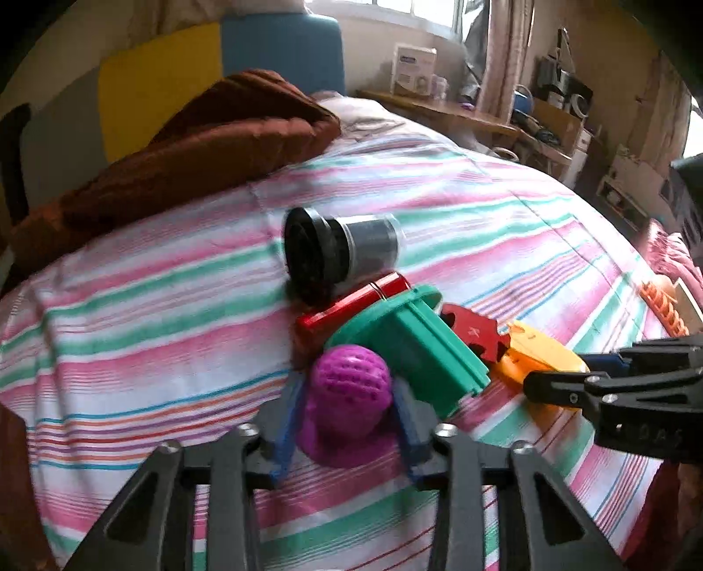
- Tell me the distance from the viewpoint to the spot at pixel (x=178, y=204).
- Roughly 23.3 cm from the viewpoint.
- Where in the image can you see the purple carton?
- I can't spot any purple carton.
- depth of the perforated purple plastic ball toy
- Maybe 9.1 cm.
